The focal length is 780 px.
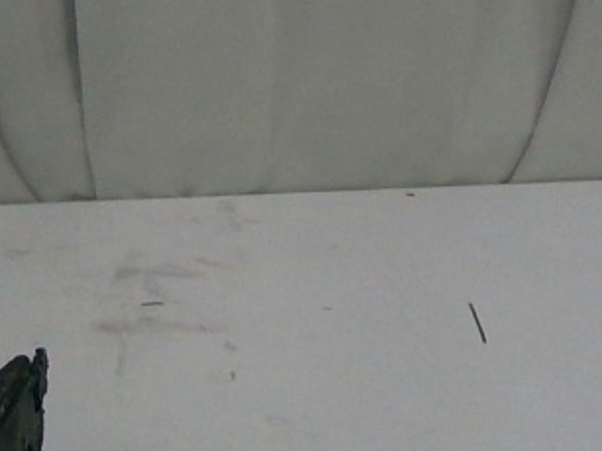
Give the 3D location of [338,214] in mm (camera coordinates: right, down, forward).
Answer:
(28, -9, 606)

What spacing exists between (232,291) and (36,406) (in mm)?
430

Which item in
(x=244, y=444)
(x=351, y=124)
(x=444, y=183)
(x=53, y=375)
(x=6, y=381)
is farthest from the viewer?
(x=444, y=183)

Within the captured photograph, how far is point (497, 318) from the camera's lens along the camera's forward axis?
506mm

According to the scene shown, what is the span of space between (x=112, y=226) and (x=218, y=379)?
187mm

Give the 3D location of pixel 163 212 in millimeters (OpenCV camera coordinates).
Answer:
(-108, -10, 608)

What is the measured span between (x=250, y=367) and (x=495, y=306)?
167mm

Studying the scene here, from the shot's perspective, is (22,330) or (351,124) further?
(351,124)

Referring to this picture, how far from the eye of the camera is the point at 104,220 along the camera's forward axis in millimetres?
597

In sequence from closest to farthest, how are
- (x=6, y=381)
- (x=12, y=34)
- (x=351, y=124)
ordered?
1. (x=6, y=381)
2. (x=12, y=34)
3. (x=351, y=124)

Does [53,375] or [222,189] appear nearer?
[53,375]

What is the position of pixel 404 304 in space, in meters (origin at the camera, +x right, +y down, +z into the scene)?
(0.067, 0.051, 0.516)

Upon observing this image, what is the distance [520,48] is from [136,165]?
0.298m

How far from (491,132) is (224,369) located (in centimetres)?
28.2

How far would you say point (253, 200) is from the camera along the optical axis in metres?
0.622

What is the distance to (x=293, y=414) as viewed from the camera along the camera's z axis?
0.435 metres

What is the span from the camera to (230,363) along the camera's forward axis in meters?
0.469

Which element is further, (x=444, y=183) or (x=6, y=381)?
(x=444, y=183)

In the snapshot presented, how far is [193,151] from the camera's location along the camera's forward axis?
0.595 meters

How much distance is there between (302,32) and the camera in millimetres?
529

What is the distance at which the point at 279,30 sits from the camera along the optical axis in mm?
527

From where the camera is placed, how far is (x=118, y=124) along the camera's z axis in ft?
1.865

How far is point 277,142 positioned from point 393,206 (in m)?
0.104
